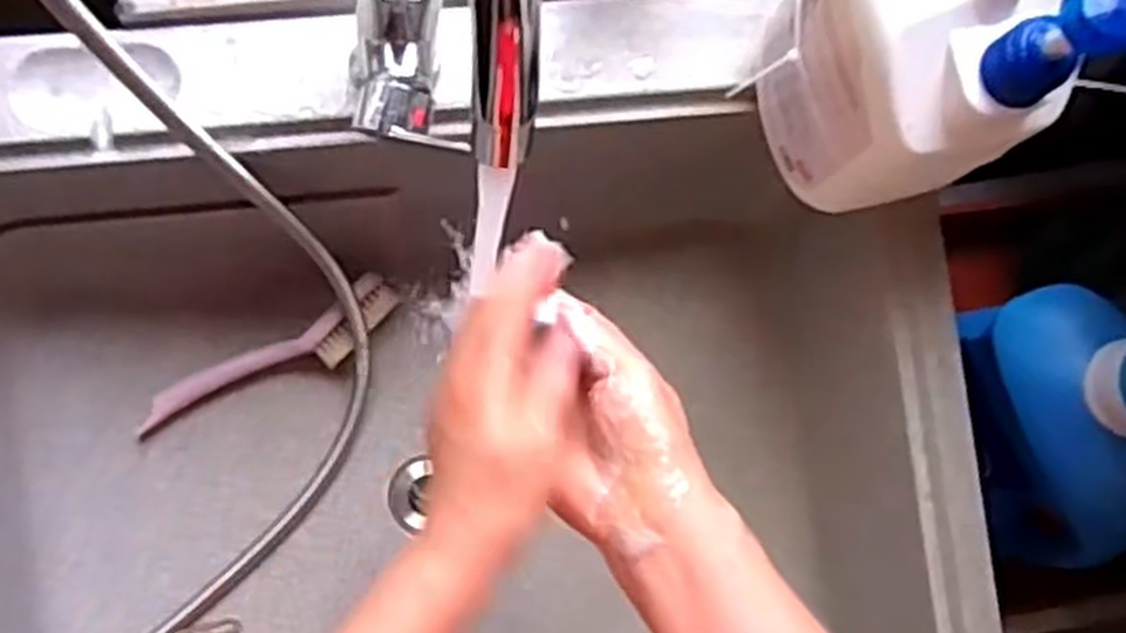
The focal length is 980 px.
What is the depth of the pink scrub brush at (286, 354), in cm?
75.6
